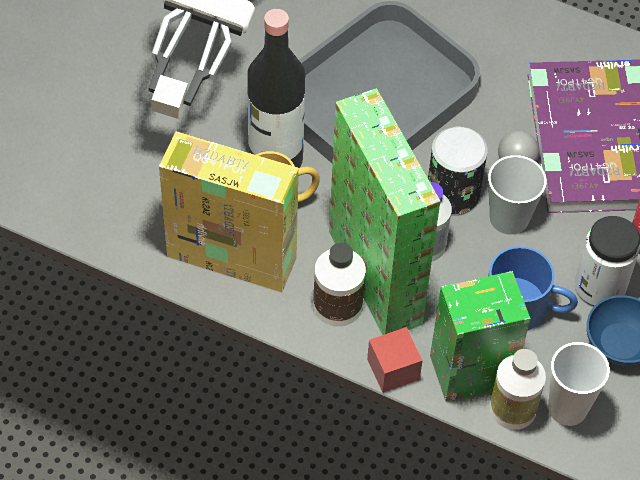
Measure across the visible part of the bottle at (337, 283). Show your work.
Physical size ≈ 6.3 cm
Edge pixels: (314, 282), (363, 286)
Size in the image = sqrt((363 - 314)^2 + (286 - 282)^2) = 49 px
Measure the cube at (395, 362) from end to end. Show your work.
Physical size ≈ 6.9 cm
Edge pixels: (385, 334), (403, 384)
Size in the image = sqrt((403 - 385)^2 + (384 - 334)^2) = 53 px
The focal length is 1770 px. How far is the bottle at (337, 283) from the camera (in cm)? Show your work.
Depth = focal length * physical size / size in the image = 1770 * 6.3 / 49 = 227.6 cm
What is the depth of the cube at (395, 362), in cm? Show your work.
Depth = focal length * physical size / size in the image = 1770 * 6.9 / 53 = 230.4 cm
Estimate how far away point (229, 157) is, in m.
2.21
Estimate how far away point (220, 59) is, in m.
2.35
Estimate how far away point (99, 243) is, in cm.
239.2
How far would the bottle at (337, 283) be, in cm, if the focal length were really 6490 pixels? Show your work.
Depth = focal length * physical size / size in the image = 6490 * 6.3 / 49 = 834.4 cm
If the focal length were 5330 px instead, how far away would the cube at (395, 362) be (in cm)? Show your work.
Depth = focal length * physical size / size in the image = 5330 * 6.9 / 53 = 693.9 cm
